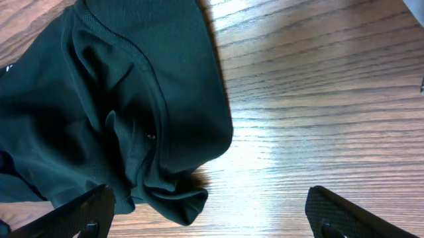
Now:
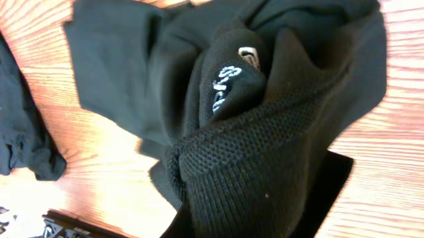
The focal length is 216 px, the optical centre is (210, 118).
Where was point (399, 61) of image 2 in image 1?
[261, 103]
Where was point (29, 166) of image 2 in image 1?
out of view
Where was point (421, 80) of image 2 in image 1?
[287, 118]
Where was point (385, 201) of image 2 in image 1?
[297, 225]
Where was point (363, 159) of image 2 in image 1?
[265, 193]
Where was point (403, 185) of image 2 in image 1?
hidden
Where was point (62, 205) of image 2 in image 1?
out of view
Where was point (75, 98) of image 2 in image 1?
out of view
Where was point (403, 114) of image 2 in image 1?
[284, 150]
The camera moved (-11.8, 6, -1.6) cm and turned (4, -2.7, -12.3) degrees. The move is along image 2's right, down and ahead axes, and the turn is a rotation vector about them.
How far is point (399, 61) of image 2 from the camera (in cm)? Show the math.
Match in image 1: (261, 103)
Lens distortion: small
Corrected for the turn = (261, 103) rotated by (-4, 2.7, 12.3) degrees = (272, 130)
Parallax in x = 272 - 399 = -127 px
Pixels from centre = 272 - 210 = 62 px
Depth = (focal length · move right - pixels from centre · move ahead) / parallax = (216 · (-11.8) - 62 · (-1.6)) / (-127) = (-2548.8 - (-99.2)) / (-127) = -2449.6 / (-127) = 19.3 cm
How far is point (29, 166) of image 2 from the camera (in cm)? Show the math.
Match in image 1: out of view, so can't triangulate
Depth by eye ≈ 44.3 cm
